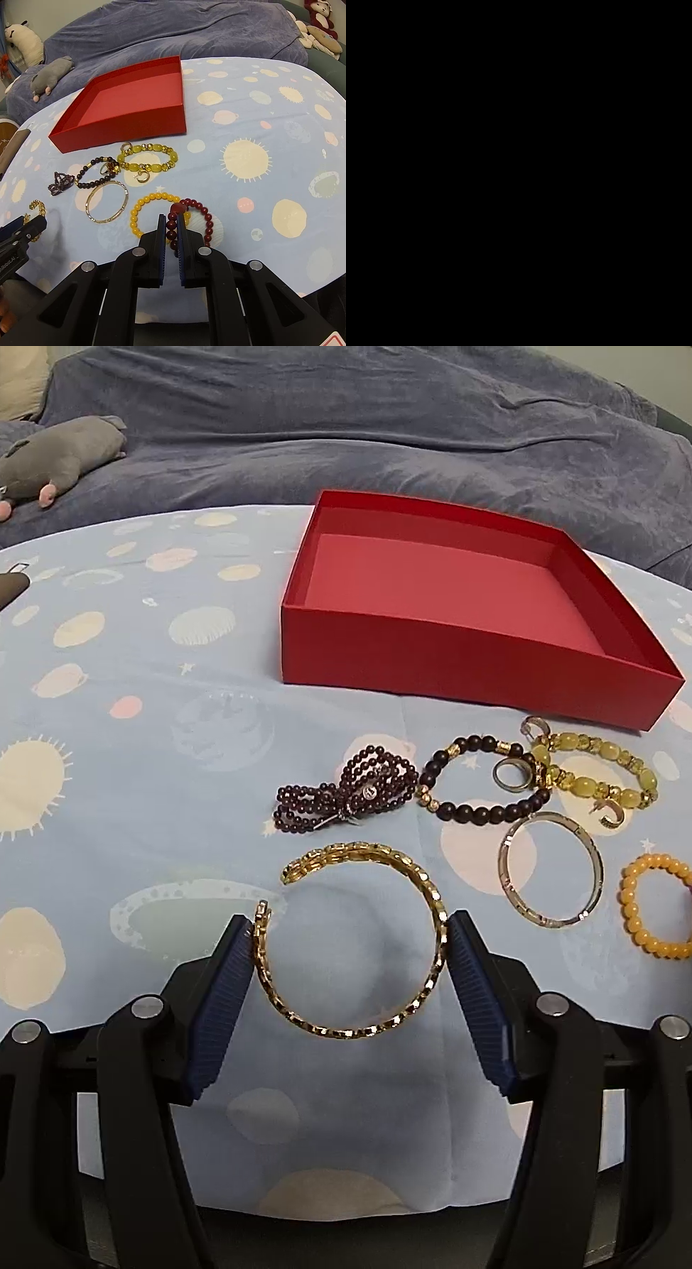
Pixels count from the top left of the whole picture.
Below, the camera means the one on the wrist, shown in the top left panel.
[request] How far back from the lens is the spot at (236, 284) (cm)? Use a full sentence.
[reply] The z-distance from the camera to the spot at (236, 284) is 5.9cm.
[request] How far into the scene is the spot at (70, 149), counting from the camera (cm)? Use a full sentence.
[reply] Along the camera's viewing axis, the spot at (70, 149) is 26.1cm out.
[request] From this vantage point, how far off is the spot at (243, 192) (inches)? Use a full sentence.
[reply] Relative to the camera, the spot at (243, 192) sits at a depth of 6.8in.
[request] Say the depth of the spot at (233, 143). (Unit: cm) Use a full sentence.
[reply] Relative to the camera, the spot at (233, 143) sits at a depth of 21.4cm.
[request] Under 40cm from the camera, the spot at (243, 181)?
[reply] yes
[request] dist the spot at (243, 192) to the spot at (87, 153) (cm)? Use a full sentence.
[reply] A string stretched from the spot at (243, 192) to the spot at (87, 153) would measure 24.8cm.
